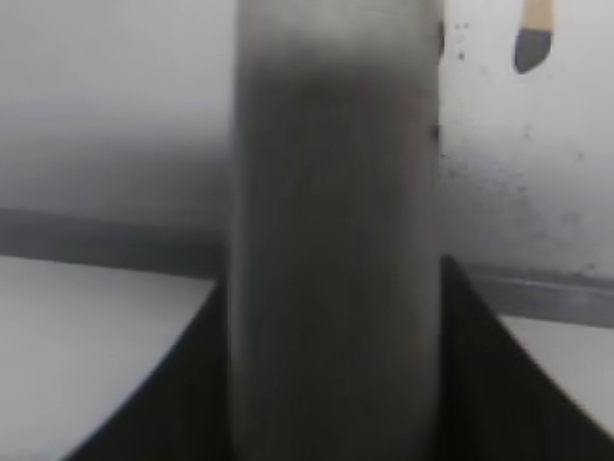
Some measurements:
how far away is the surface at (21, 385) from the camera in this shot
A) 80 millimetres B) 19 millimetres C) 162 millimetres D) 39 millimetres
Answer: C
How far does the camera sit from the surface at (389, 221)?
A) 120 millimetres B) 86 millimetres
Answer: B
Is the surface at (299, 254) nearer the camera than the surface at (21, 75), or is it the reverse?
A) the surface at (21, 75) B) the surface at (299, 254)
Answer: B
Judging from the image, how far is the surface at (21, 385) from the surface at (544, 6)?
A) 76 millimetres B) 107 millimetres
Answer: B
Which one is more distant from the lens: the surface at (473, 58) or the surface at (167, 361)?
A) the surface at (473, 58) B) the surface at (167, 361)
Answer: A
Could you estimate how far the surface at (544, 6) is from the camera?
A) 37 millimetres B) 56 millimetres C) 128 millimetres D) 85 millimetres
Answer: C
